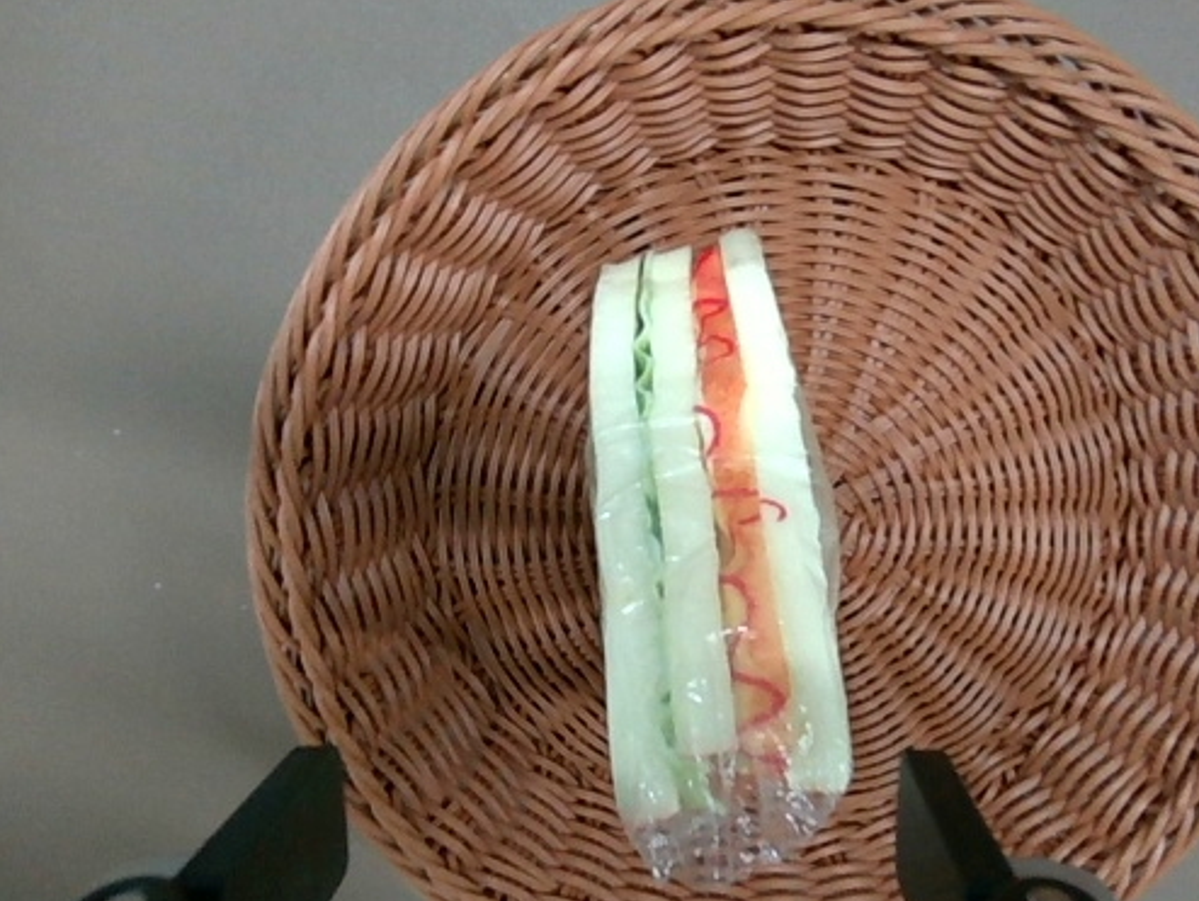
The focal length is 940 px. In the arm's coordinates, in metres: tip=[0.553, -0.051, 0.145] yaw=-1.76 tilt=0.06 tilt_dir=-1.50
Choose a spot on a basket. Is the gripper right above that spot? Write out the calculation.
Basket: pixel (1057, 341)
Going straight down, the gripper lands at: (630, 702)
Gap right in the picture ≈ 0.130 m
Gap up in the picture ≈ 0.069 m
Picture right, in the arm's axes = (cos(yaw), sin(yaw)) = (cos(-1.76), sin(-1.76)) = (-0.188, -0.982)
Picture up, in the arm's axes = (-sin(yaw), cos(yaw)) = (0.982, -0.188)
Move = gap right · picture right + gap up · picture up = 0.130 · (-0.188, -0.982) + 0.069 · (0.982, -0.188) = (0.043, -0.141) m
New position = tip + move = (0.553, -0.051) + (0.043, -0.141) = (0.596, -0.192) m
Distance to move = √(0.043² + (-0.141)²) = 0.147 m
Lined up (within 0.02 m)? 0.147 ≥ 0.02, so no
